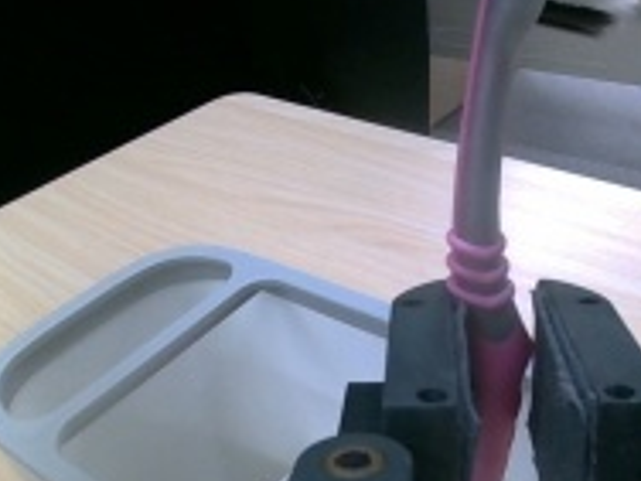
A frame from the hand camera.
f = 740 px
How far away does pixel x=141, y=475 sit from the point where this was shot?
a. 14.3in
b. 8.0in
b. 8.0in
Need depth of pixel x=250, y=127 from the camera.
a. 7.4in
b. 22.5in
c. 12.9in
b. 22.5in
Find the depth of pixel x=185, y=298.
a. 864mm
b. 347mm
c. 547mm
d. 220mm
d. 220mm
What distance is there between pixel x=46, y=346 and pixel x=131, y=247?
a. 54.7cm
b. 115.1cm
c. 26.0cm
c. 26.0cm
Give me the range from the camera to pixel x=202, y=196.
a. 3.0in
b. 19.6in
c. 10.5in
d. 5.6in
b. 19.6in
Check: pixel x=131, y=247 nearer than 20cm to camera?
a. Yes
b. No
b. No
